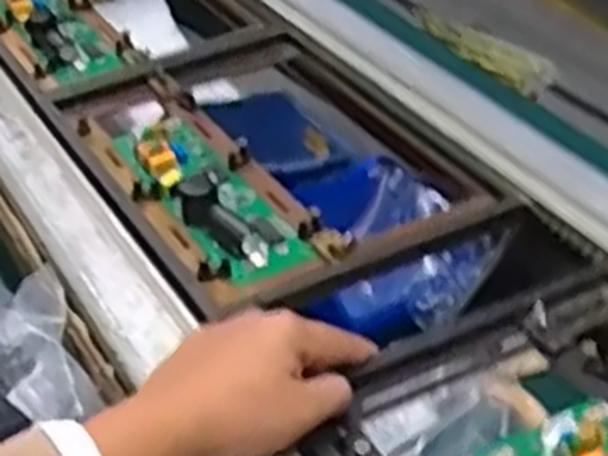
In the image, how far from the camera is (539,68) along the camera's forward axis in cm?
157.5

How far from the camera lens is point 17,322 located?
600mm

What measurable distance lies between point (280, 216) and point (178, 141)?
124 mm

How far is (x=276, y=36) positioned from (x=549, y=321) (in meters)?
0.40

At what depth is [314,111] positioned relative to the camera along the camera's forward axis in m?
0.90

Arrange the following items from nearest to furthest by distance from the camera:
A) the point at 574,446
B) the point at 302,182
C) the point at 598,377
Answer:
the point at 574,446 → the point at 598,377 → the point at 302,182

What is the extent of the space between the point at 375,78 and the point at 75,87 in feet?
0.78

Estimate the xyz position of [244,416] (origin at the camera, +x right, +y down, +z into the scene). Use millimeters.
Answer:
(-27, 85, 487)

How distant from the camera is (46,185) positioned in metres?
0.72

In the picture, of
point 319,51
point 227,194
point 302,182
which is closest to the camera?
point 227,194

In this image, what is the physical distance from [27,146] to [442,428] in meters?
0.35

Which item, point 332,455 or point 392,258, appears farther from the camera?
point 392,258

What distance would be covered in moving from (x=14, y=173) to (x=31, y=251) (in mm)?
80

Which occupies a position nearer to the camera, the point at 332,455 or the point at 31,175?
the point at 332,455

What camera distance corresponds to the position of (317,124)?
901mm

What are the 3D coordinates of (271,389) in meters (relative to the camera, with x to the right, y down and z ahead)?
(-0.015, 0.074, 0.497)

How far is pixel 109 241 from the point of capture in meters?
0.66

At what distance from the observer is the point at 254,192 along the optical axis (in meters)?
0.72

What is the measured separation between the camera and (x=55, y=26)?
3.031 ft

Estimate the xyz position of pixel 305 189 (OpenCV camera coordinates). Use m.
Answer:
(0.001, -0.029, 0.808)

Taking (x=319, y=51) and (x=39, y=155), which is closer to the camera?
(x=39, y=155)

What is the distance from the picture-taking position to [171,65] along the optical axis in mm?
900

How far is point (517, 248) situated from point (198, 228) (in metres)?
0.21
